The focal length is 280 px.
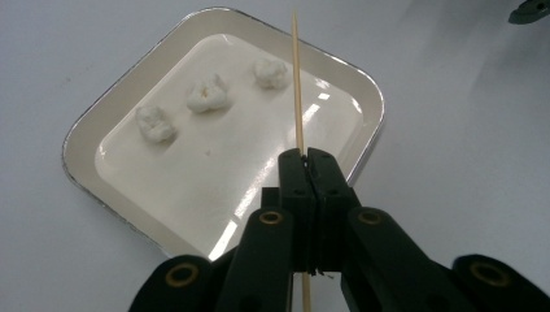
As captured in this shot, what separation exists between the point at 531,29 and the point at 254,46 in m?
0.21

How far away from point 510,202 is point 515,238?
2.1 cm

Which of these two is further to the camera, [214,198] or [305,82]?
[305,82]

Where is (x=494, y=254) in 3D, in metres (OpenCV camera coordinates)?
(0.120, 0.053, 0.152)

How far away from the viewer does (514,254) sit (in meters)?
0.15

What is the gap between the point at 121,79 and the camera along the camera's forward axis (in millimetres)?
174

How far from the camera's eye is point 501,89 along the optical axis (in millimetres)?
194

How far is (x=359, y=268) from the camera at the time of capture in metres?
0.07

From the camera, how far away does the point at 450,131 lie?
182mm

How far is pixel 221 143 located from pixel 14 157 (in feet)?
0.42

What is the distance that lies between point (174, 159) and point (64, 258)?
3.08 inches

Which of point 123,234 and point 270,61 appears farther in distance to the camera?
point 270,61

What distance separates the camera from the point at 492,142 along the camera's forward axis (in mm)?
179

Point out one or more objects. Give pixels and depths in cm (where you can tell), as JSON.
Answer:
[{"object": "thin wooden stick", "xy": [296, 78]}, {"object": "white tray", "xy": [83, 130], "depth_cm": 16.5}]

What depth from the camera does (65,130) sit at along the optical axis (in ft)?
0.60

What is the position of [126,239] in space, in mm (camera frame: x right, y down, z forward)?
(-83, 46, 156)

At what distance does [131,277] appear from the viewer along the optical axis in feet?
0.49

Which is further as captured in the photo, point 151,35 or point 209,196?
point 151,35
